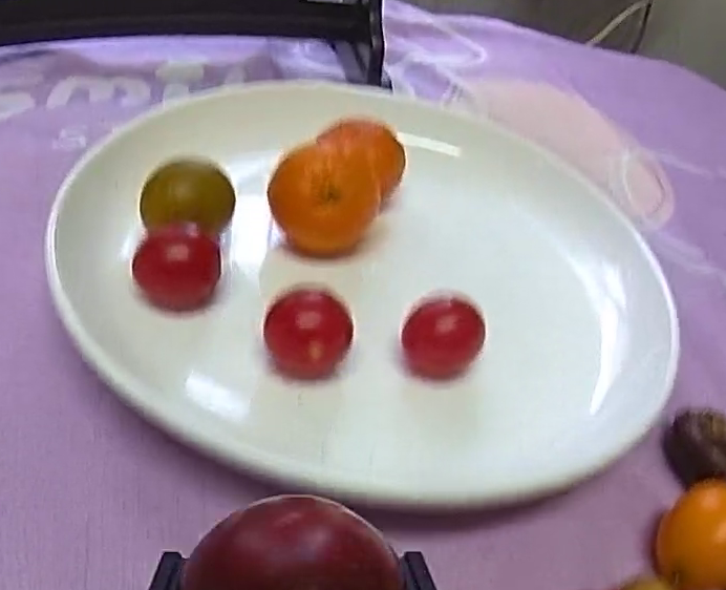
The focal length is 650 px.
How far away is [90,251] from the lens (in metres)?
0.235

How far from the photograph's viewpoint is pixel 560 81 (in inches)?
18.85

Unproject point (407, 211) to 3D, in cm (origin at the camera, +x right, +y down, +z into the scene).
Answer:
(2.2, -4.1, 31.5)

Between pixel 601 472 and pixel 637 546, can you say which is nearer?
pixel 637 546

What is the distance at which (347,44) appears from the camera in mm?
433

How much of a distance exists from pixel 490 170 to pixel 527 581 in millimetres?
220

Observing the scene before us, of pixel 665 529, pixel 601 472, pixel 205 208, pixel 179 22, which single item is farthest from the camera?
pixel 179 22

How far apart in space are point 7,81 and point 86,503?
32.4 centimetres

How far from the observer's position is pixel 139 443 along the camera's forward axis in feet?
0.646

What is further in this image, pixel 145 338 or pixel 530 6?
pixel 530 6

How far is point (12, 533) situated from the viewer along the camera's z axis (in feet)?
0.537

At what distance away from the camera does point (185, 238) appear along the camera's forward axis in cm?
22.6

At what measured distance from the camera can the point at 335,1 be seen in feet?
1.338

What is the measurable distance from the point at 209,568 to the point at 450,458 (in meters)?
0.130

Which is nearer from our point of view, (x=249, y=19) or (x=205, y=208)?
(x=205, y=208)

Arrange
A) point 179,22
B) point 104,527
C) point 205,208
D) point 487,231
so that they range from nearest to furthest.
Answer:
point 104,527 → point 205,208 → point 487,231 → point 179,22

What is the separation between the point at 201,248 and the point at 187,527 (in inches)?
3.92

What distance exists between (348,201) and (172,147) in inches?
3.96

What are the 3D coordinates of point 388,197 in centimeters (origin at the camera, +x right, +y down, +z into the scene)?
(1.3, -4.9, 32.0)

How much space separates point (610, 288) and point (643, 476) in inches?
3.59

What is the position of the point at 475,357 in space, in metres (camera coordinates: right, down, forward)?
(0.041, 0.022, 0.229)

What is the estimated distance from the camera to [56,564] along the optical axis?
16.0 cm

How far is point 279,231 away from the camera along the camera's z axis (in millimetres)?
284
